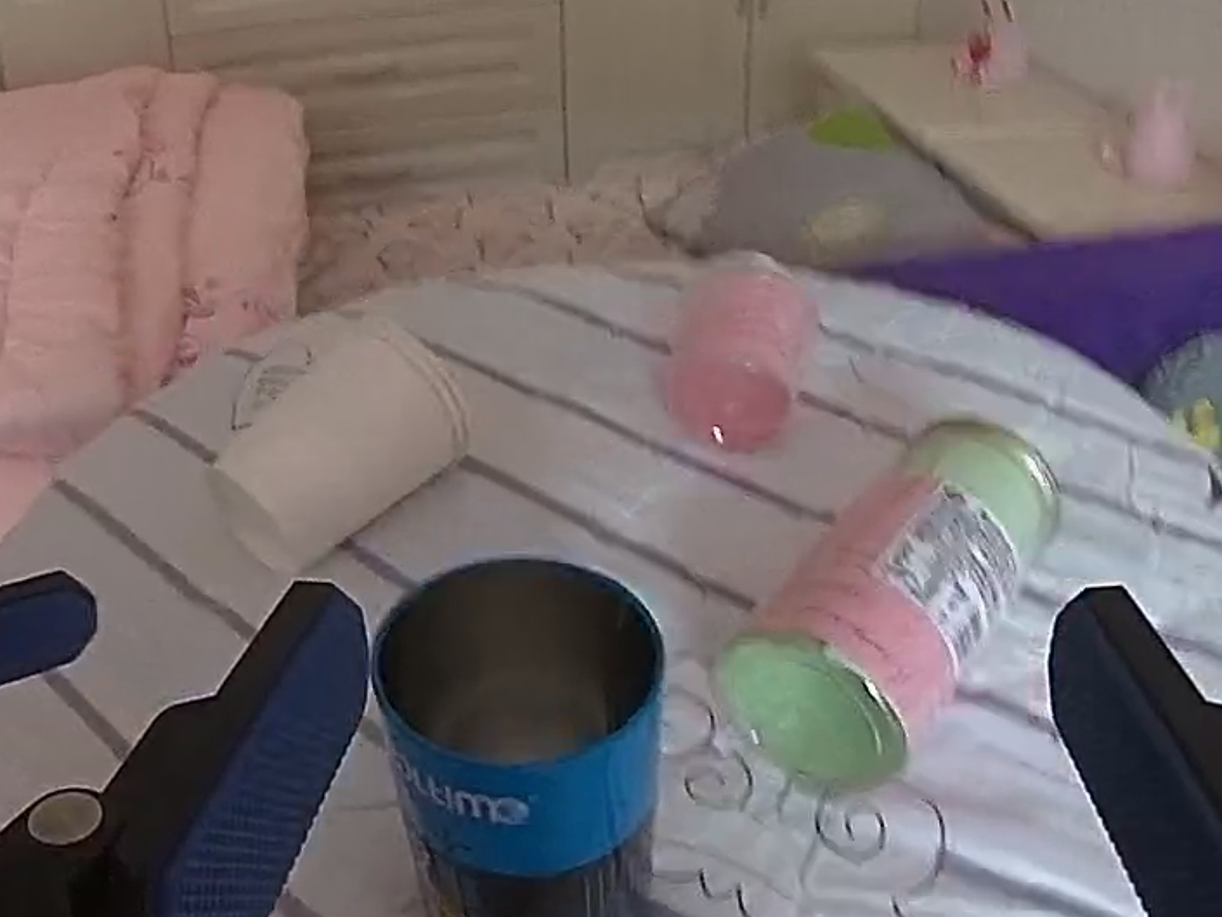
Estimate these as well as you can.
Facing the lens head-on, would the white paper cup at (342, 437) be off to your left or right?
Right

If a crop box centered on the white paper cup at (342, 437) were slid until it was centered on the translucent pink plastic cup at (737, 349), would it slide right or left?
Right

